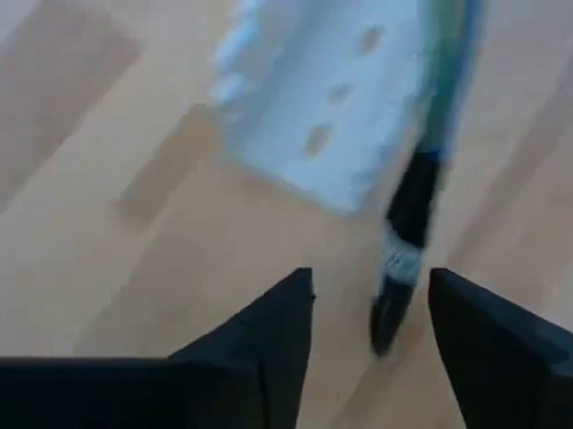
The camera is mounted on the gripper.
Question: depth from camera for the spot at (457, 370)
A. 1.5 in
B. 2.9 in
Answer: B

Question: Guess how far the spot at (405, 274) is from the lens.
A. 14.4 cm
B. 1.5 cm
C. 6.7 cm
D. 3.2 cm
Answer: A

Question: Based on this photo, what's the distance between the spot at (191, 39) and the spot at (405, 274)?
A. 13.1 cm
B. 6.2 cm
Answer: A

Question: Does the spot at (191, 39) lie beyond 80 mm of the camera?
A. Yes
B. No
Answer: A

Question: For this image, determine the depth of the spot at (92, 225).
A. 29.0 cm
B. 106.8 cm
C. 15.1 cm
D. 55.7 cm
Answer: C

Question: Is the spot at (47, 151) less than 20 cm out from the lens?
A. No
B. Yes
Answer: B

